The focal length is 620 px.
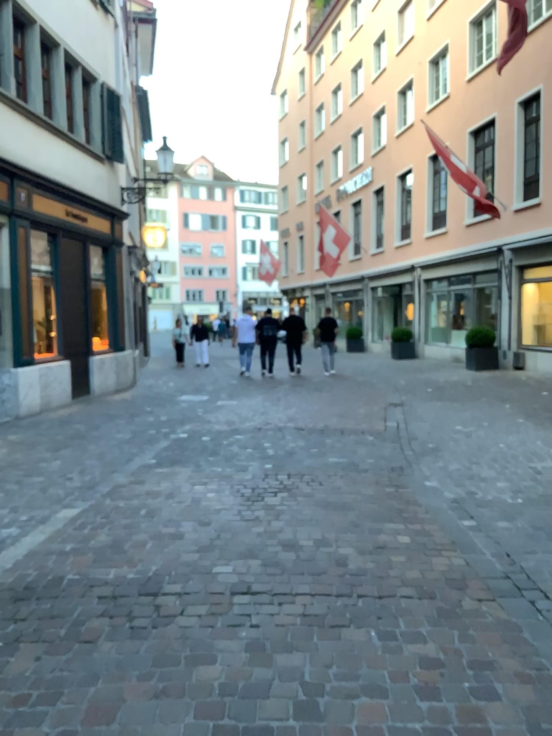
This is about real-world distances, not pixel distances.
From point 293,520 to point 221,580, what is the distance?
3.35 feet

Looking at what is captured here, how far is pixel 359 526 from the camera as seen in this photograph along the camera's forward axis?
3961mm

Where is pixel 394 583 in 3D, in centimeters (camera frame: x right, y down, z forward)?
(60, 112, 311)

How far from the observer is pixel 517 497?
4539 mm

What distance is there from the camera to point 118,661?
2.39m

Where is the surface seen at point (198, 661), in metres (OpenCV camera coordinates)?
(-0.29, 1.16, 2.38)

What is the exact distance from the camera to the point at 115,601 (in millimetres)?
2930

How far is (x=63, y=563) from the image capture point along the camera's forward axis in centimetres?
343

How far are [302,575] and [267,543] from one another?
0.48 m

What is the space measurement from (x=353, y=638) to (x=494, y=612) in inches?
29.0

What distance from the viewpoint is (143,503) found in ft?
14.6

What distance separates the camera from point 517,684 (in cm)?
227

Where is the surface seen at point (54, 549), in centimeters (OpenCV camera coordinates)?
(-130, 112, 366)

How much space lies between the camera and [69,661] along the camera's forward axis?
2.41 meters

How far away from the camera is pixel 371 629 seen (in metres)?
2.63
